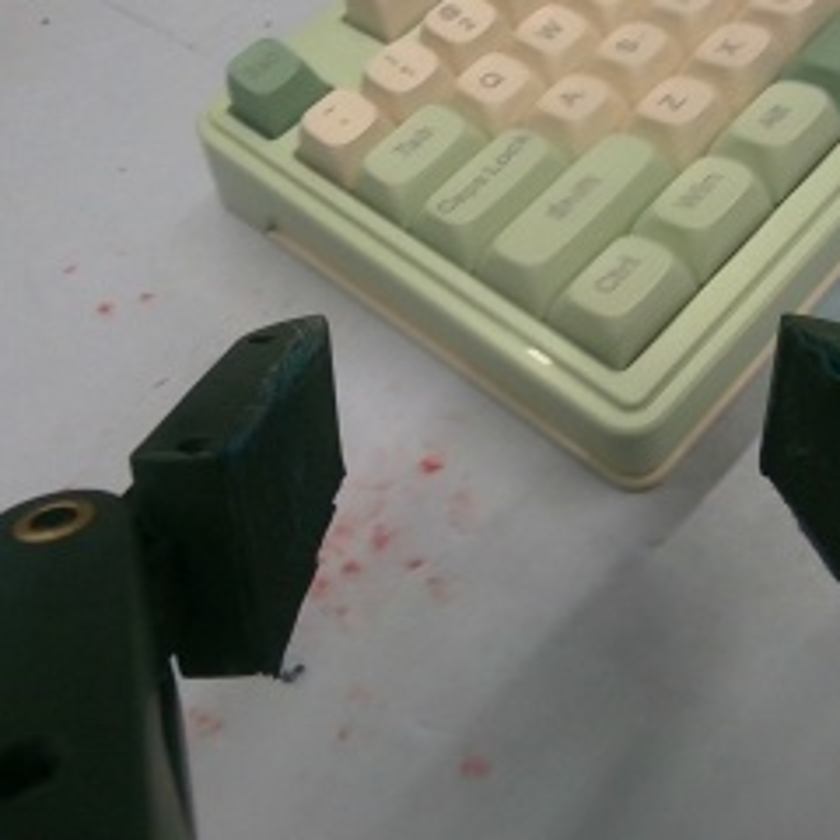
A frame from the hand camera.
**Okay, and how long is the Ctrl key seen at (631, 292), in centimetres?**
2.3 centimetres

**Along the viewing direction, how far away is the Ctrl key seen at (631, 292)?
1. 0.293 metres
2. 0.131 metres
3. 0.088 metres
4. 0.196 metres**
2

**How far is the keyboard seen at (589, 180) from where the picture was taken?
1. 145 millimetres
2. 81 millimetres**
1

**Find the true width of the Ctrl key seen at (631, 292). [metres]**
0.016 metres

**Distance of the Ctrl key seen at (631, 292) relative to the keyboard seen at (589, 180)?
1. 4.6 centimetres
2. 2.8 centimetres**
2

